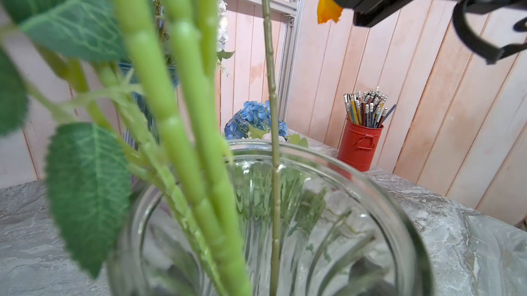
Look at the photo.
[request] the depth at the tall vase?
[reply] about 3.3 in
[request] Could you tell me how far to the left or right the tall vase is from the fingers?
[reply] 1.3 in to the right
